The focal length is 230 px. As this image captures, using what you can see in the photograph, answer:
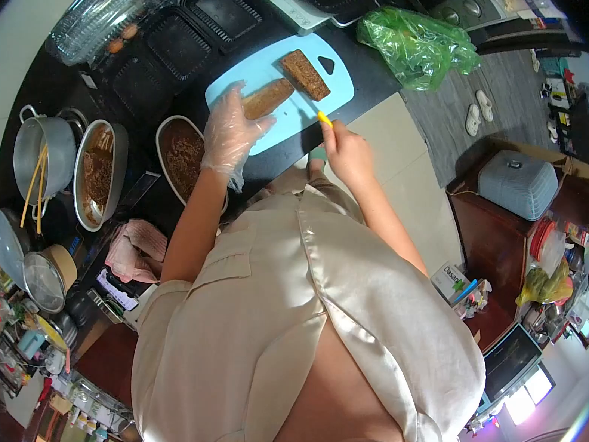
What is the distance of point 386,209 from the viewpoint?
0.370 meters

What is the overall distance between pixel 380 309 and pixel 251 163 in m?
0.379

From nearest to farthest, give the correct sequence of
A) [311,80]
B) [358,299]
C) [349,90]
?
[358,299], [311,80], [349,90]

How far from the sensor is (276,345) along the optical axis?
0.530ft

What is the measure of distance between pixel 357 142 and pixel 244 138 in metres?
0.183

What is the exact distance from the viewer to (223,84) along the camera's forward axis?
15.40 inches

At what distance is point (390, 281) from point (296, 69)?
379 mm

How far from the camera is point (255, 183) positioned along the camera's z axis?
0.481 metres

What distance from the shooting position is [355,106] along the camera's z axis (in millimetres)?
435

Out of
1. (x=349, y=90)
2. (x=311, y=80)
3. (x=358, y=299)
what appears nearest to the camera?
(x=358, y=299)

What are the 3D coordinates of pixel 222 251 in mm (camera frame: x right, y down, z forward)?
(-73, 31, 226)

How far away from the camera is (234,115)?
13.15 inches

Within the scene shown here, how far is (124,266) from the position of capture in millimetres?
434

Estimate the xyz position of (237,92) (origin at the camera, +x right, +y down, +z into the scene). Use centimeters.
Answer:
(-9.4, -21.8, 33.8)

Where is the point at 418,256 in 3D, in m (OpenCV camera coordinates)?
(0.227, 0.063, 0.373)

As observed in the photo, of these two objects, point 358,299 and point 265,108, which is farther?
point 265,108

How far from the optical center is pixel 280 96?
15.18 inches

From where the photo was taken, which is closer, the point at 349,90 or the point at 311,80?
the point at 311,80

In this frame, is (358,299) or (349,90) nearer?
(358,299)

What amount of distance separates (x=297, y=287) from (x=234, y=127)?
265 mm

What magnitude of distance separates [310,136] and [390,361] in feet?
1.388

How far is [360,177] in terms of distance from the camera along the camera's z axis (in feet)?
1.167

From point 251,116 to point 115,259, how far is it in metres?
0.459
